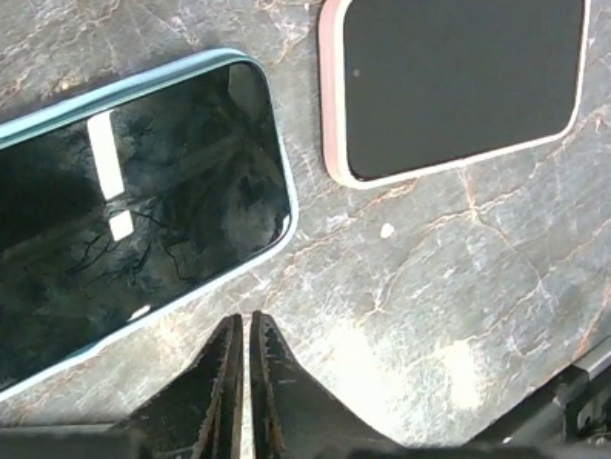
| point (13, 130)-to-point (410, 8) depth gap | 72 mm |
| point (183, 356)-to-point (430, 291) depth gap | 75 mm |
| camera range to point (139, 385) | 216 mm |
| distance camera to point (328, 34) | 219 mm |
